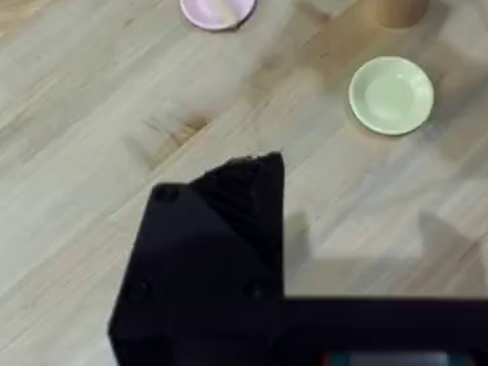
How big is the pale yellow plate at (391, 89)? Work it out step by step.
Actual span ≈ 7.9 cm
Edges: (349, 95), (433, 95)
Apparent span = 433 - 349 = 84 px
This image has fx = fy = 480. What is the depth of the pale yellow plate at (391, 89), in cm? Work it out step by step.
Distance from the camera = focal length × actual span / apparent span = 480 × 7.9 / 84 = 45.1 cm
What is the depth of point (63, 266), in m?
0.432
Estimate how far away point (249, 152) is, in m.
0.454
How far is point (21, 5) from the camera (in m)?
0.519
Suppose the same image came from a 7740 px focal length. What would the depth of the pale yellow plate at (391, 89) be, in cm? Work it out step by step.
Distance from the camera = focal length × actual span / apparent span = 7740 × 7.9 / 84 = 727.9 cm
